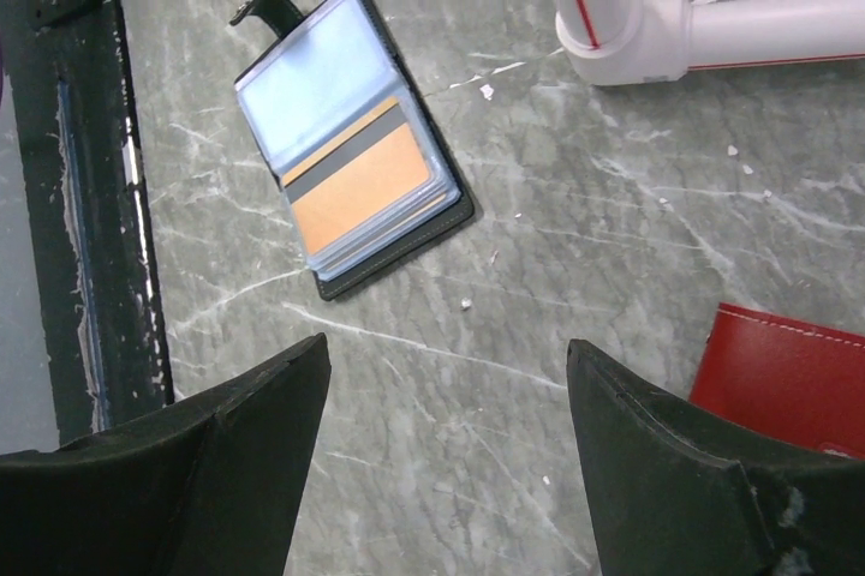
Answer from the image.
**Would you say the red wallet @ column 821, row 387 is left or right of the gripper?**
I'm going with right.

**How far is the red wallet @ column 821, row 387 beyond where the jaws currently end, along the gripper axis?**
It's 1.5 cm.

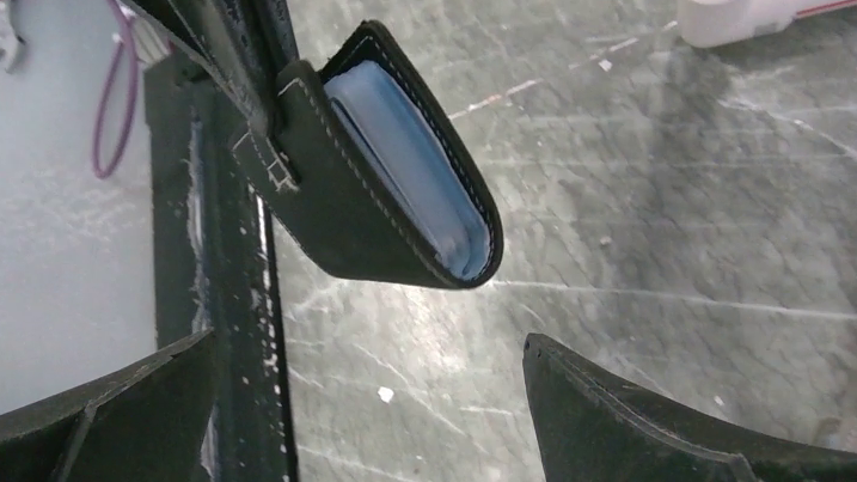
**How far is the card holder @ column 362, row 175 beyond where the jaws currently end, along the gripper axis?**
It's 2.1 cm.

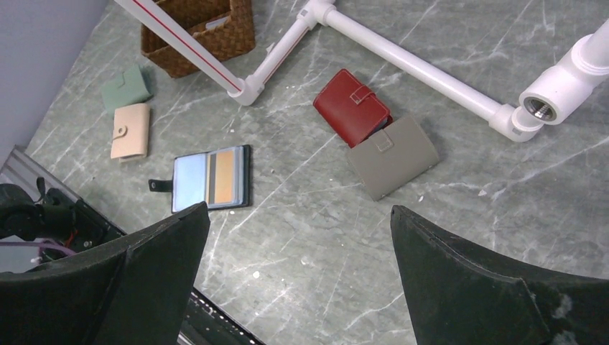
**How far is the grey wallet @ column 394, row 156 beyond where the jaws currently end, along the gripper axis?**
It's 19.8 cm.

